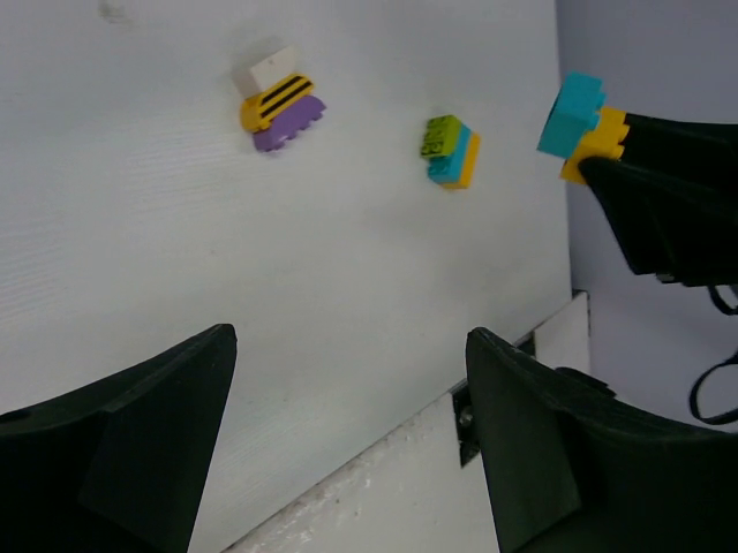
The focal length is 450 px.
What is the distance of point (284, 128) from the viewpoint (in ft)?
1.178

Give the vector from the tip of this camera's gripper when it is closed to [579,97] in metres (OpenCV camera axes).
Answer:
(0.116, -0.113, 0.081)

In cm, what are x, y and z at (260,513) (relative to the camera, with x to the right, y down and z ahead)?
(-9.8, 21.6, 42.0)

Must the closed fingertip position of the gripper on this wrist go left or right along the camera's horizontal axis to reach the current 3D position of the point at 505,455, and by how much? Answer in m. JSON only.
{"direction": "right", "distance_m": 0.039}

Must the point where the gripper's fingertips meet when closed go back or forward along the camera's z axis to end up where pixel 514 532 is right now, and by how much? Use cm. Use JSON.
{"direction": "back", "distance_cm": 5.0}

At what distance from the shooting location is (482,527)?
0.677 metres

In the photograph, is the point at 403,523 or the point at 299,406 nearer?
the point at 299,406

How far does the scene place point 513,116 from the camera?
2.013 feet

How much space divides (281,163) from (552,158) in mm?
478

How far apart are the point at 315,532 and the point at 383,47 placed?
0.504 m

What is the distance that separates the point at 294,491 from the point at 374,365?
0.149 meters

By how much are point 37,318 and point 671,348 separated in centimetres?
85.9

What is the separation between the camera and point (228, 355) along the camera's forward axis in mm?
143

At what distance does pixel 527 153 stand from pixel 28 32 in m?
0.577

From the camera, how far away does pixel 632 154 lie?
0.262m

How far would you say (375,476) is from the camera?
1.688ft

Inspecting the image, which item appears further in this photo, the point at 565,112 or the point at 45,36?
the point at 45,36

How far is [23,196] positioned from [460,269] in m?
0.448

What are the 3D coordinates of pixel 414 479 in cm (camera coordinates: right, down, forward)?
(6.2, 24.5, 56.1)

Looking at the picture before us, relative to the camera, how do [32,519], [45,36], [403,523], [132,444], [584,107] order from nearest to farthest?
[32,519] → [132,444] → [584,107] → [45,36] → [403,523]

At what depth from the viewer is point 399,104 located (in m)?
0.476

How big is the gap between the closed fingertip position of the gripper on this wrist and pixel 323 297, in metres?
0.292

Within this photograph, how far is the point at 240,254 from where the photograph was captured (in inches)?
14.95

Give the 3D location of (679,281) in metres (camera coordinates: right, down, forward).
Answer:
(0.185, -0.001, 0.261)

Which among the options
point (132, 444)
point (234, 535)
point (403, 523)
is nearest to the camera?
point (132, 444)

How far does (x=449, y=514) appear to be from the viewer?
0.617 m

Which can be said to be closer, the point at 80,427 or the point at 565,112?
the point at 80,427
